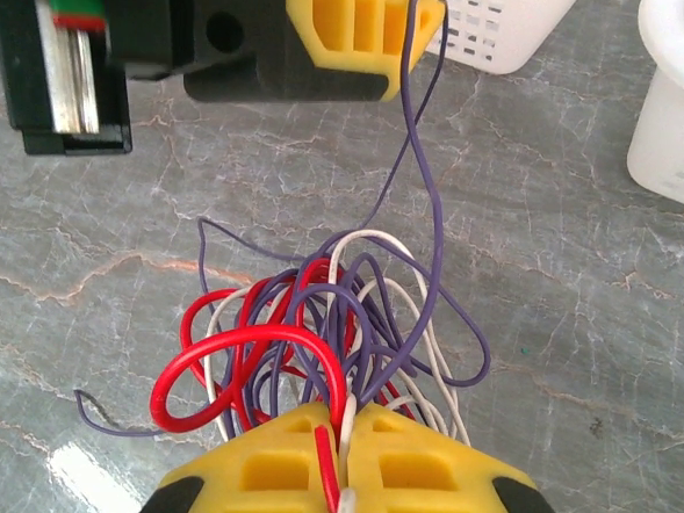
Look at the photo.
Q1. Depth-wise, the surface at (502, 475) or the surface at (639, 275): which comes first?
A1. surface at (502, 475)

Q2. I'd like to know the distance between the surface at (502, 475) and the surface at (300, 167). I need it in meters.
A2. 0.223

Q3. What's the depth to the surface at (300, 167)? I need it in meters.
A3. 0.266

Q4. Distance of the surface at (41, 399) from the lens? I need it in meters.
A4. 0.227

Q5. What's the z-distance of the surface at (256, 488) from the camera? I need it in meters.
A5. 0.071

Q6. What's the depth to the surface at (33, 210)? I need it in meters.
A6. 0.272

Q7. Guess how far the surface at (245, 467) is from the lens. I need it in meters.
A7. 0.069

